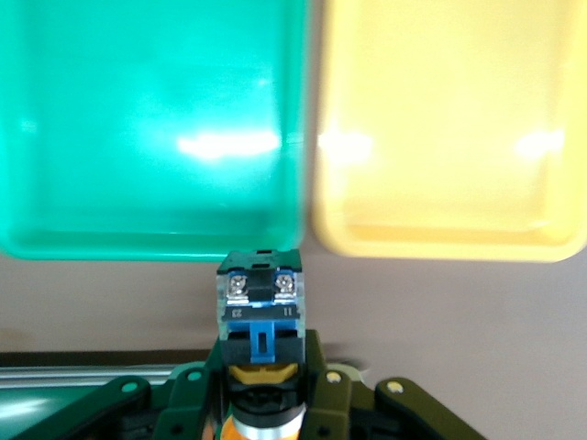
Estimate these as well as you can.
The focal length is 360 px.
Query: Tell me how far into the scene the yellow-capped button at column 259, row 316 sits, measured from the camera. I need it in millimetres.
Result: around 114 mm
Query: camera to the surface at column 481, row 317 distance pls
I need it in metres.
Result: around 0.365 m
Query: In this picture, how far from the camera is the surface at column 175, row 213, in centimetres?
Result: around 31.9 cm
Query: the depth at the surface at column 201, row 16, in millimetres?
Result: around 301 mm
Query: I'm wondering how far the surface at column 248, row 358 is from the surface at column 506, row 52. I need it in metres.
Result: around 0.368 m
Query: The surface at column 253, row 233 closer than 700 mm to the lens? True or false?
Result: true
